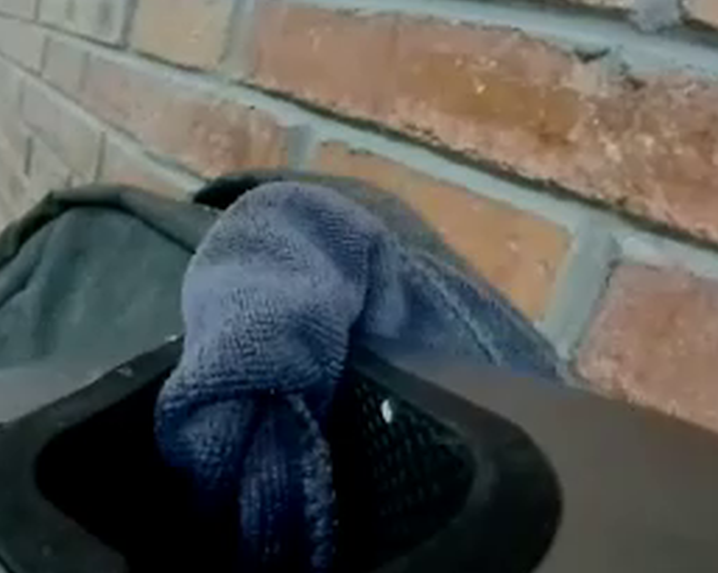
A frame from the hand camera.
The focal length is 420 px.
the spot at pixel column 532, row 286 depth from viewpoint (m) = 0.15
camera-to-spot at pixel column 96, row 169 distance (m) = 0.28
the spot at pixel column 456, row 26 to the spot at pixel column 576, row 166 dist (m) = 0.06
